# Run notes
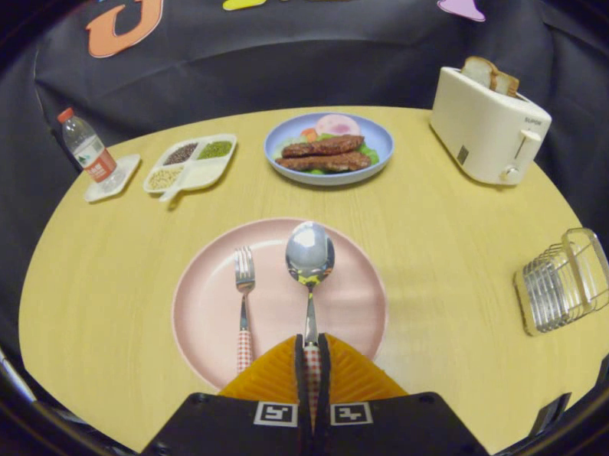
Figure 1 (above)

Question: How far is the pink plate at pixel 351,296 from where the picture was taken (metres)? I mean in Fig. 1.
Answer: Approx. 0.226 m

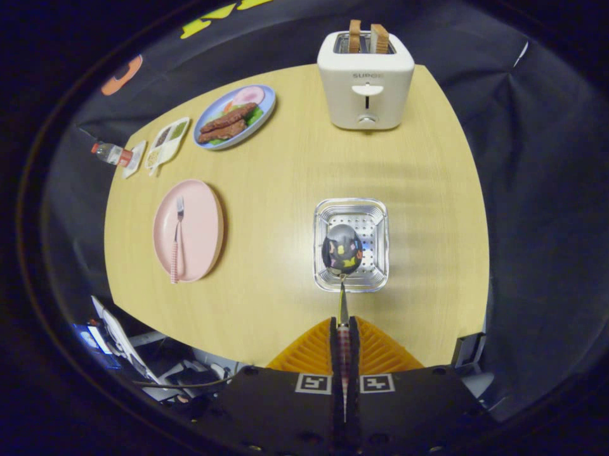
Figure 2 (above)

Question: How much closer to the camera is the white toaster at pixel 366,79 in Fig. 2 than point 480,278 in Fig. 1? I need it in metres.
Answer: 0.047 m

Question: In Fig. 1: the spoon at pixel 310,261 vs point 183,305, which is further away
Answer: Point 183,305

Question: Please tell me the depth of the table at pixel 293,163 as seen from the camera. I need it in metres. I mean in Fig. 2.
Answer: Approx. 0.342 m

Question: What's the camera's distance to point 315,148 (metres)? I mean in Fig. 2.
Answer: Approx. 0.336 m

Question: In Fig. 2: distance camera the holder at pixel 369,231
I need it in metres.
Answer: Approx. 0.279 m

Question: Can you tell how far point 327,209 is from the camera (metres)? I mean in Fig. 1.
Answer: Approx. 0.311 m

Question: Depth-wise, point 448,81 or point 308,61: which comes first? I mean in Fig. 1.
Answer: Point 448,81

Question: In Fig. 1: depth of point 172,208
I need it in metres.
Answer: Approx. 0.337 m

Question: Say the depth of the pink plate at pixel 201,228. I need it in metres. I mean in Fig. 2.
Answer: Approx. 0.364 m

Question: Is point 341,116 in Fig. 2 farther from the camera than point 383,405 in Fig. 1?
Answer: Yes

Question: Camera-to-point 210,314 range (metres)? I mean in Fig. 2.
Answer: Approx. 0.354 m

